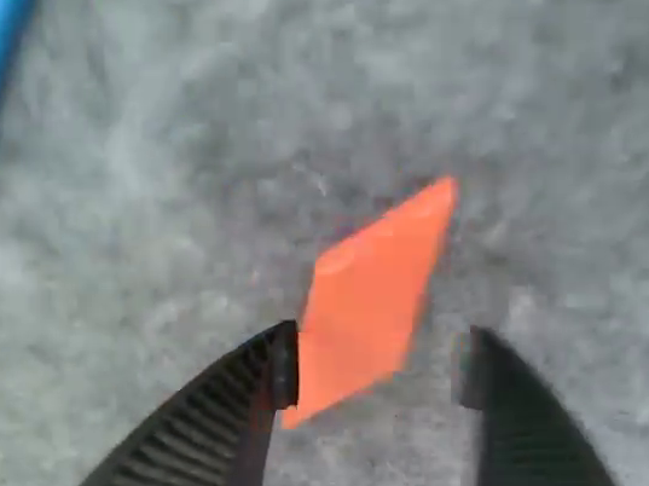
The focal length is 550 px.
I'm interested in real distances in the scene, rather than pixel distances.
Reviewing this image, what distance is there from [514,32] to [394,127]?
0.032 metres

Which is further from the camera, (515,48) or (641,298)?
(641,298)

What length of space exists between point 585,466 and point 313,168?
0.262ft

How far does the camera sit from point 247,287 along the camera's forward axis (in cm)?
13.8

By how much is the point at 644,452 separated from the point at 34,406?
17.3cm

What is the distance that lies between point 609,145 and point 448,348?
6.3cm

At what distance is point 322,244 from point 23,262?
72mm

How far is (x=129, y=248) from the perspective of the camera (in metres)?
0.133

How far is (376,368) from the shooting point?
0.144 m

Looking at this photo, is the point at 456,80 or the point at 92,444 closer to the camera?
the point at 456,80

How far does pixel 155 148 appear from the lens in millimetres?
125

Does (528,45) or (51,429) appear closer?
(528,45)

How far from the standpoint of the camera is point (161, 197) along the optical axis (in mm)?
129

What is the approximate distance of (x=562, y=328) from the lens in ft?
0.474

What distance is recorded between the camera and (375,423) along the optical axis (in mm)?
154

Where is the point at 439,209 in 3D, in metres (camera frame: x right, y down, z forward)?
(0.027, -0.008, 0.130)

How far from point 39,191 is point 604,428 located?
162mm

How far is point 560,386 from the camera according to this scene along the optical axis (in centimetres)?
15.1

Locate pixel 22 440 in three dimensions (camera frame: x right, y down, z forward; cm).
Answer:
(-8.3, 5.5, 15.2)

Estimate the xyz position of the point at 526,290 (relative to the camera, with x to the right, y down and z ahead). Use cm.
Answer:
(5.2, 1.2, 14.0)

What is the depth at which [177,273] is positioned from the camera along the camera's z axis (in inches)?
5.35
